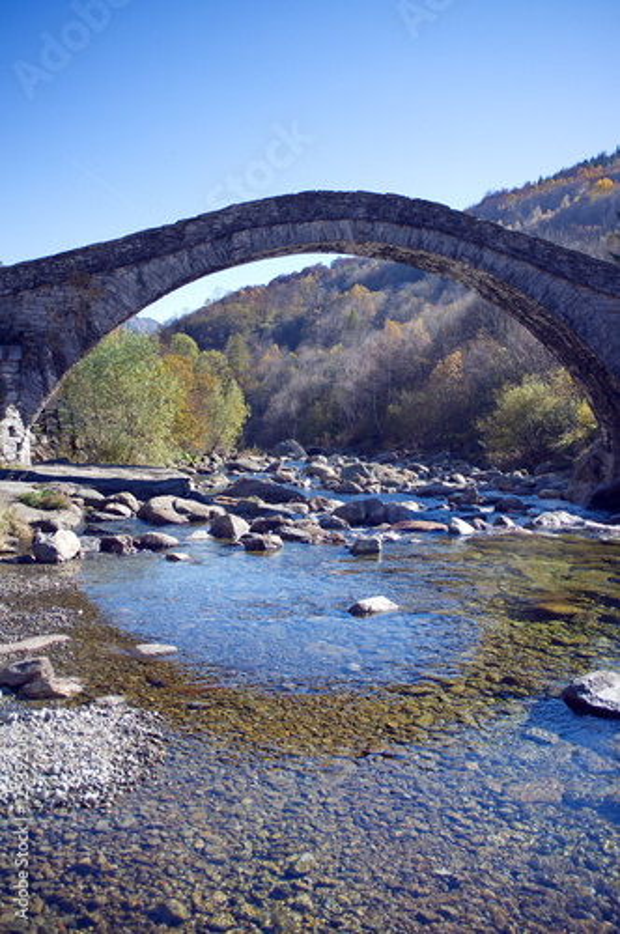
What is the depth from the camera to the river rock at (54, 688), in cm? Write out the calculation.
Edges: (18, 690), (84, 688)
Physical size parallel to the image plane ≈ 33.5 cm
Size in the image = √((84 − 18)² + (690 − 688)²) = 66 px
Focal length ≈ 700 px
Depth = focal length × physical size / size in the image = 700 × 33.5 / 66 = 355.3 cm
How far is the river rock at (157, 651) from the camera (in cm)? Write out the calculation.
Edges: (131, 650), (177, 650)
Physical size parallel to the image plane ≈ 29.1 cm
Size in the image = 177 − 131 = 46 px
Depth = focal length × physical size / size in the image = 700 × 29.1 / 46 = 442.8 cm
